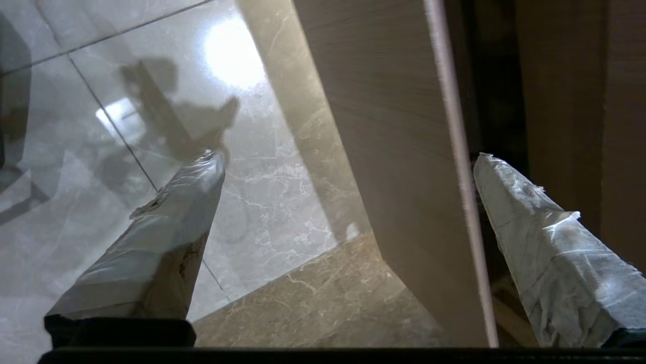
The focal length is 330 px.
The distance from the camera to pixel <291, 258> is 74 centimeters.
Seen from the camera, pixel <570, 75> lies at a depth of 21 centimeters.
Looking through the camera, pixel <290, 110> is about 63 centimeters away.
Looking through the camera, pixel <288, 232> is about 71 centimeters away.
